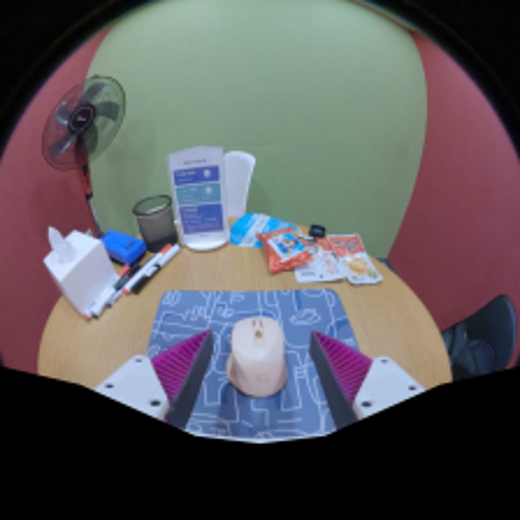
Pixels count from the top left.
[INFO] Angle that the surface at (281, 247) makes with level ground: 12 deg
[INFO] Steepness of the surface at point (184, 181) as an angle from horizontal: 81 deg
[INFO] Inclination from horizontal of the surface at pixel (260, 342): 19 deg
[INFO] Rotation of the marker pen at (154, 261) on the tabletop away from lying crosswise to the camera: 74 deg
